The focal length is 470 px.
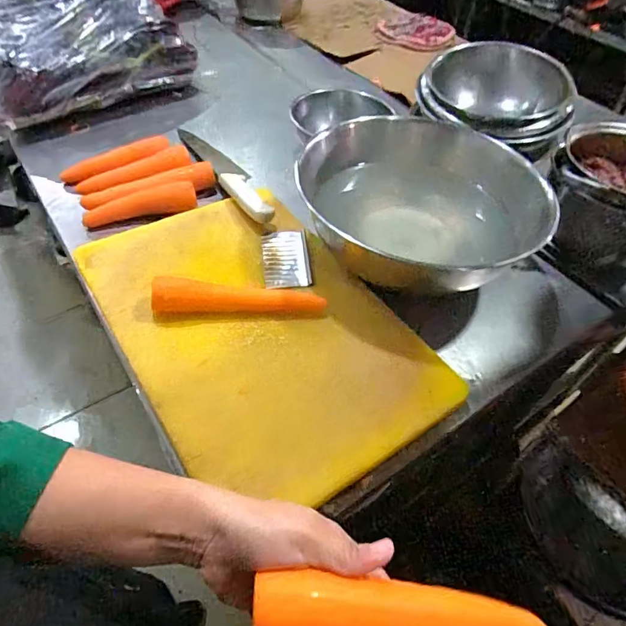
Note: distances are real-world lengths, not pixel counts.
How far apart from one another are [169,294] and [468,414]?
37.2 cm

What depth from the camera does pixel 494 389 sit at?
556 mm

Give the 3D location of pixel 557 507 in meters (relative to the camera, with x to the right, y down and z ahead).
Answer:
(0.685, 0.542, 1.309)

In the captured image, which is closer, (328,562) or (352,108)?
(328,562)

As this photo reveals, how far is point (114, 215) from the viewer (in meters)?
0.720

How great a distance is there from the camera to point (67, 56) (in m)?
0.833

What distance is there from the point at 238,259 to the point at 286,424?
0.263 meters

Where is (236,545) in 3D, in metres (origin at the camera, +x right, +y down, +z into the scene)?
(-0.047, 0.142, 0.289)

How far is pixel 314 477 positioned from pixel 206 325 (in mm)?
222

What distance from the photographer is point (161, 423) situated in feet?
1.590

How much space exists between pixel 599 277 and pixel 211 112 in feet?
2.653

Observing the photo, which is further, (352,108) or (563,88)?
(352,108)

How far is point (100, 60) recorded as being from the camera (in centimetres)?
86.3

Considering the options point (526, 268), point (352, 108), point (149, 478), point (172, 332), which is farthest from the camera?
point (352, 108)

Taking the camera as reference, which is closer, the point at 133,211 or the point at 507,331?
the point at 507,331

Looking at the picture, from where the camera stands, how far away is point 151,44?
89.5 cm

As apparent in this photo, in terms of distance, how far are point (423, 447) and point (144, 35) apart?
0.886 metres

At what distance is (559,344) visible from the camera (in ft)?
2.025

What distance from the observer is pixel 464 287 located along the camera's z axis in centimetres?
58.4

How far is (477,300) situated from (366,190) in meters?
0.242

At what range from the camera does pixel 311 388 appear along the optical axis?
503mm

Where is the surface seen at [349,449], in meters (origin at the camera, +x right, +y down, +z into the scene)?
(0.036, 0.134, 0.461)

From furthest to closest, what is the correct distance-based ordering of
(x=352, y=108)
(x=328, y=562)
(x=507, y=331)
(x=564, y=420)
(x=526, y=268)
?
(x=564, y=420) → (x=352, y=108) → (x=526, y=268) → (x=507, y=331) → (x=328, y=562)
